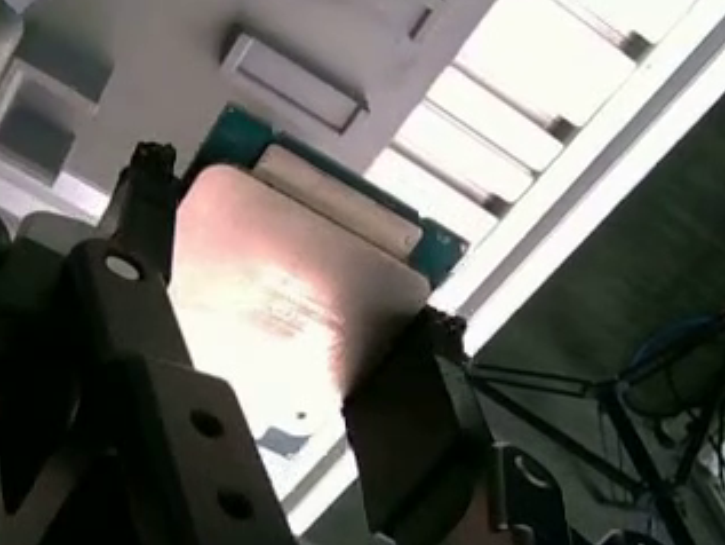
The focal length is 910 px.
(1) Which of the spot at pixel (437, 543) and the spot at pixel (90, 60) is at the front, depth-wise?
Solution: The spot at pixel (437, 543) is nearer the lens.
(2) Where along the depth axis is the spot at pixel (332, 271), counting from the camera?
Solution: 14.2 centimetres.
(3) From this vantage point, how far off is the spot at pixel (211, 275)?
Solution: Close to 14.0 centimetres.
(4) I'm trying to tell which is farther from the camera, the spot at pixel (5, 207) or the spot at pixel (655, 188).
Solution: The spot at pixel (655, 188).
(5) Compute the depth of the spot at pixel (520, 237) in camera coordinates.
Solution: Roughly 40.9 centimetres.
